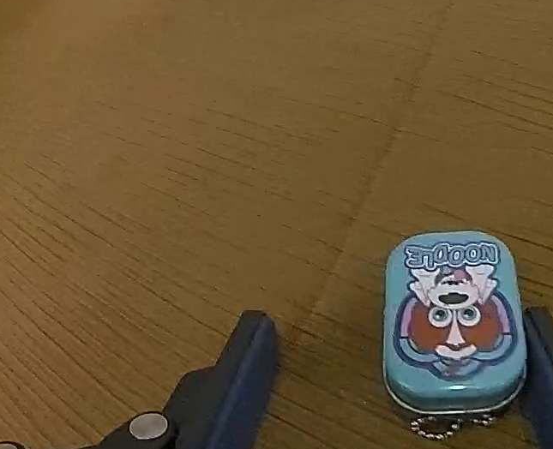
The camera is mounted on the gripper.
How far off is the spot at <22, 102> from whoever took this picture?
a) 133 mm
b) 236 mm
b

depth from camera for the spot at <111, 199>
a) 177 mm
b) 91 mm
a

Give the 3D distance separating the spot at <462, 418> and the spot at <208, 8>.
a) 210 mm
b) 316 mm
a

